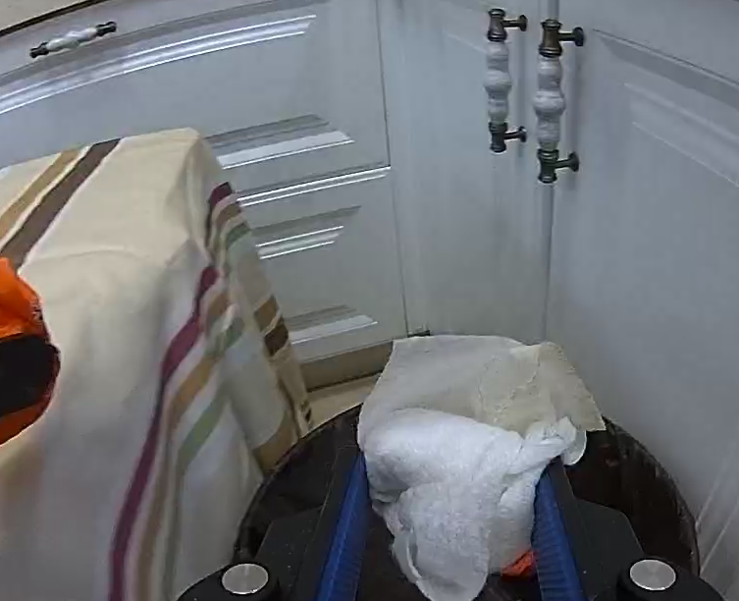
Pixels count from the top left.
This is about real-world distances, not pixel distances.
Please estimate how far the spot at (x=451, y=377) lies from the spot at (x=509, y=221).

46 cm

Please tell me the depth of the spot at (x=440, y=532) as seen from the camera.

11 cm

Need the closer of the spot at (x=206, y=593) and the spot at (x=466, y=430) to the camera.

the spot at (x=206, y=593)

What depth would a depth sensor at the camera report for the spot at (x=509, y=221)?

56 cm

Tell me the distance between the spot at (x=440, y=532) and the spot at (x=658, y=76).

29 cm

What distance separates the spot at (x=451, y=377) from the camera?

12 cm

